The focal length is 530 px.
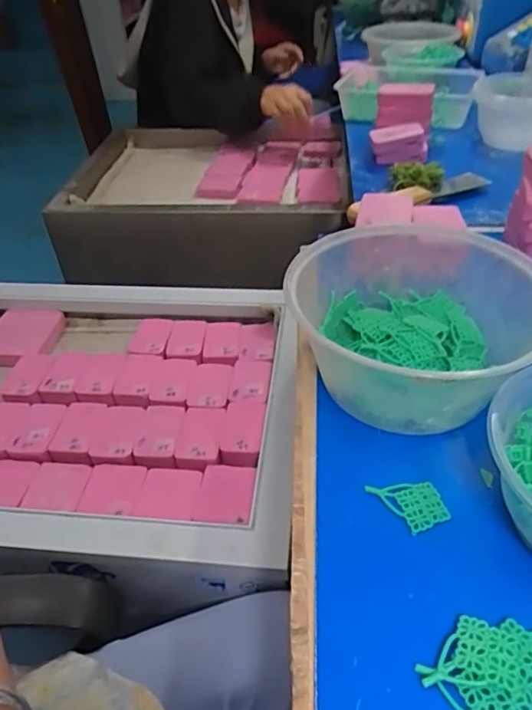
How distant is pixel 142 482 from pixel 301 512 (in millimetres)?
279

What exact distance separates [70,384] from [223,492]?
0.25m

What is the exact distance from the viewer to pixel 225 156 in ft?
3.32

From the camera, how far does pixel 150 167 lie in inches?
40.64

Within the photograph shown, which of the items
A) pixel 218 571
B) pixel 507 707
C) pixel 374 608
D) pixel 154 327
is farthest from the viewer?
pixel 154 327

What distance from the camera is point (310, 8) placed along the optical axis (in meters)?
2.31

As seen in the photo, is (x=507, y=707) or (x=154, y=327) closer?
(x=507, y=707)

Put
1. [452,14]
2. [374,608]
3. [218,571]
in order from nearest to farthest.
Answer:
[374,608]
[218,571]
[452,14]

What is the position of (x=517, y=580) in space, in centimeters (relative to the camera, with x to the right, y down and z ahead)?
(12.6, 11.3, 26.8)

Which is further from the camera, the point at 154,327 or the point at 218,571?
the point at 154,327

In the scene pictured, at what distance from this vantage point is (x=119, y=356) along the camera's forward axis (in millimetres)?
677

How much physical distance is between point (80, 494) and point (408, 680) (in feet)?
1.28

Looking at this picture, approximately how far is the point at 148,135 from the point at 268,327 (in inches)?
24.63

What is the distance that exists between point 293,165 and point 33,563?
0.80m

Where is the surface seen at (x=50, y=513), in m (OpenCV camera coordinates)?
(-0.200, 0.147, 0.494)

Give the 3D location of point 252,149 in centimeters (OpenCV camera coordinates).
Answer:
(-2.7, -42.0, 109.0)

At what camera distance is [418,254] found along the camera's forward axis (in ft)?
1.38

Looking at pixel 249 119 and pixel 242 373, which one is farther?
pixel 249 119

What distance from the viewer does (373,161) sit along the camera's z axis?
0.73m

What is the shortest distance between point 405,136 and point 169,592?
59.3cm

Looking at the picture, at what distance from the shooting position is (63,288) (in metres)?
0.75

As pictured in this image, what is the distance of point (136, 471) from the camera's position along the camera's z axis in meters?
0.55

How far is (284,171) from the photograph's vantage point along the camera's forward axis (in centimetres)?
98.0
